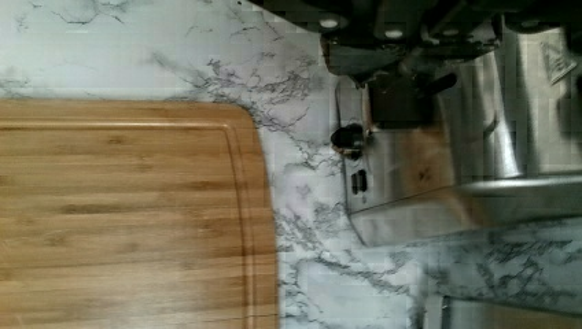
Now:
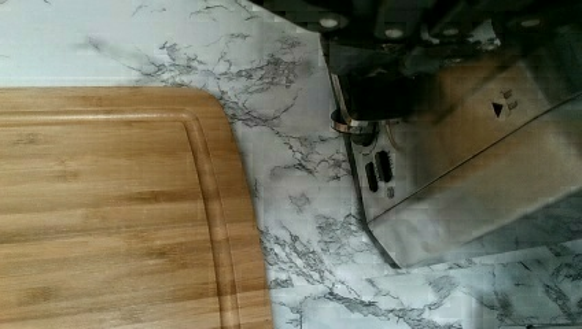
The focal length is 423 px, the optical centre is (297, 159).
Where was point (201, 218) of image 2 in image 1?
[233, 202]
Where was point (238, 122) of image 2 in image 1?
[263, 127]
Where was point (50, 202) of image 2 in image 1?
[133, 185]
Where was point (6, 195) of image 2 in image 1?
[104, 179]
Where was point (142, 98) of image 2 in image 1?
[195, 110]
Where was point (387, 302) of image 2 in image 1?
[357, 266]
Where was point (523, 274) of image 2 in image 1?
[462, 255]
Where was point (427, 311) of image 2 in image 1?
[385, 275]
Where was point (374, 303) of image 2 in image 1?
[348, 267]
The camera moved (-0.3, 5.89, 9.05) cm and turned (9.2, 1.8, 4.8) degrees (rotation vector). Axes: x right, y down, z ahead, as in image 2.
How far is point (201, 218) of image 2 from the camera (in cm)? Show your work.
Same point in image 1: (233, 202)
Lens distortion: small
Without the rotation = (233, 202) rotated by (-9.2, -1.8, -4.8) degrees = (224, 279)
Parallax in y = 279 − 218 = 61 px
Pixels from centre = 279 − 159 = 120 px
Depth = (focal length × move down − pixels from centre × move ahead) / parallax = (423 × 5.89 − 120 × 9.05) / 61 = (2491.47 − 1086) / 61 = 1405.47 / 61 = 23.0 cm
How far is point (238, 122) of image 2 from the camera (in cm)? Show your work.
Same point in image 1: (263, 127)
Lens distortion: small
Without the rotation = (263, 127) rotated by (-9.2, -1.8, -4.8) degrees = (250, 199)
Parallax in y = 199 − 122 = 77 px
Pixels from centre = 199 − 159 = 40 px
Depth = (focal length × move down − pixels from centre × move ahead) / parallax = (423 × 5.89 − 40 × 9.05) / 77 = (2491.47 − 362) / 77 = 2129.47 / 77 = 27.7 cm
